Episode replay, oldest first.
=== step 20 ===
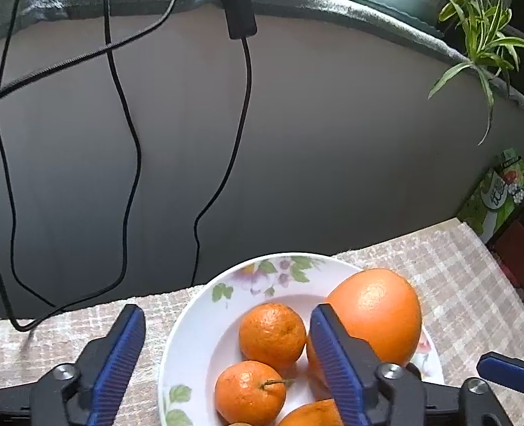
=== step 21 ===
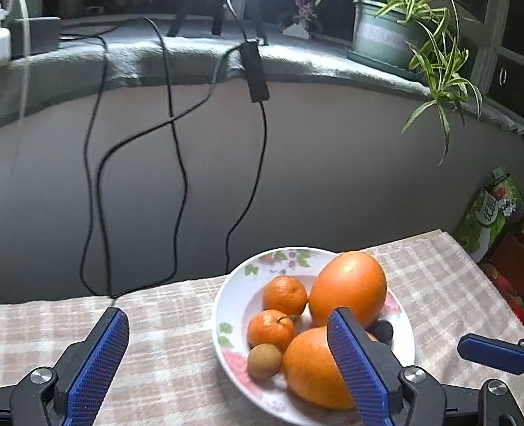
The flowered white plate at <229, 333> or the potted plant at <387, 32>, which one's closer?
The flowered white plate.
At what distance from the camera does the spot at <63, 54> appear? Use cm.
Approx. 23.7 cm.
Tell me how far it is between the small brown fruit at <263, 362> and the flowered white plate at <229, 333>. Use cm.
Approx. 4.0 cm.
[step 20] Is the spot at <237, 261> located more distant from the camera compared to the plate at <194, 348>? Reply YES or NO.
YES.
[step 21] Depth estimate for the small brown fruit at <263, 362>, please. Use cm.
Approx. 19.9 cm.
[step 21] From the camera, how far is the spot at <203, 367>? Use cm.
Approx. 22.5 cm.
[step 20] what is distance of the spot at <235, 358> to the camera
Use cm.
Approx. 16.8 cm.
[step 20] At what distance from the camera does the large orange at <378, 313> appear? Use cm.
Approx. 14.9 cm.
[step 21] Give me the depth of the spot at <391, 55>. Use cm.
Approx. 44.0 cm.
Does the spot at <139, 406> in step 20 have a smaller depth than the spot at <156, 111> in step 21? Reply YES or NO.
YES.
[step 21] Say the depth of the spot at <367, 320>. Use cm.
Approx. 23.6 cm.
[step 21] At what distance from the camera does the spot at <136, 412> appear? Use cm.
Approx. 18.0 cm.
